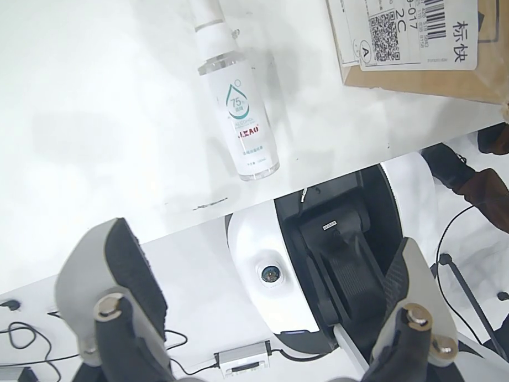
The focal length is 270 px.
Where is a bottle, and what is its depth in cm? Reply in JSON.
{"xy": [226, 71], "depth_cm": 18.6}
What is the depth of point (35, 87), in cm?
19.2
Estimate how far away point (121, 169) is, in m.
0.237
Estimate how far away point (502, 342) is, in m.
1.119
